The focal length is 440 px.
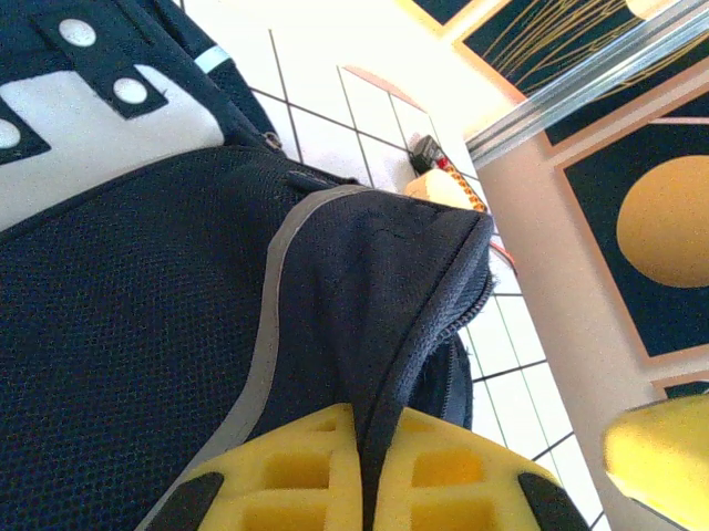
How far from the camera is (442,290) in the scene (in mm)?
80

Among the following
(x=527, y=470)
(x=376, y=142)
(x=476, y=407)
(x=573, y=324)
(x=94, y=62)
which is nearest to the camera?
(x=527, y=470)

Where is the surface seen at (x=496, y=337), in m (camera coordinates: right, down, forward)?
(0.181, 0.088, 0.549)

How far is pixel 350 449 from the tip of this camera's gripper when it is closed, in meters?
0.023

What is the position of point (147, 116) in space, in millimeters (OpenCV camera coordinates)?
(-98, -73, 209)

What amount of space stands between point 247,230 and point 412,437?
123mm

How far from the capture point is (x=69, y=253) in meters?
0.151

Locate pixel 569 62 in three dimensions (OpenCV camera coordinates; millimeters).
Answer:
(322, -305, 643)

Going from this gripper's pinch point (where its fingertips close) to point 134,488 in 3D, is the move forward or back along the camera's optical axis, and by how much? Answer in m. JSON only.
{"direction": "forward", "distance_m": 0.027}

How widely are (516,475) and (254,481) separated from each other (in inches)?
1.51

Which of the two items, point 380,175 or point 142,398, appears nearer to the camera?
point 142,398

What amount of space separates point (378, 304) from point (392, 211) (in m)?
0.032

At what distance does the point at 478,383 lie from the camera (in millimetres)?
476

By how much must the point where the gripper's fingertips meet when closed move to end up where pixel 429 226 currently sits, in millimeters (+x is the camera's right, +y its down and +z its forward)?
(16, -44, 4)

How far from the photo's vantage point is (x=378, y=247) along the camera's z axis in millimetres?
101

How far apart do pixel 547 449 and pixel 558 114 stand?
1.659ft

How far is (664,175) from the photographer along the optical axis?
1.993 ft

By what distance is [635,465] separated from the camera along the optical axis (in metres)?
0.161

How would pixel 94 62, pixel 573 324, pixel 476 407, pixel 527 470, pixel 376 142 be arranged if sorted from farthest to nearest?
pixel 573 324, pixel 376 142, pixel 476 407, pixel 94 62, pixel 527 470

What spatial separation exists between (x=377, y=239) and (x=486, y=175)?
73.4 cm

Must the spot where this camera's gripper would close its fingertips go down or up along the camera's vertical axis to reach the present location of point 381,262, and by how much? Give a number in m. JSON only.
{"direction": "up", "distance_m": 0.035}

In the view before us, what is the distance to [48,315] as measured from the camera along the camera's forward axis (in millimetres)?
136

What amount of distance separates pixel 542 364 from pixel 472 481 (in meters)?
0.606

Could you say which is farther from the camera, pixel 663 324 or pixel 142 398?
pixel 663 324

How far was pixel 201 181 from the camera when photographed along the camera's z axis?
19.5 centimetres

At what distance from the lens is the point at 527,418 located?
524mm
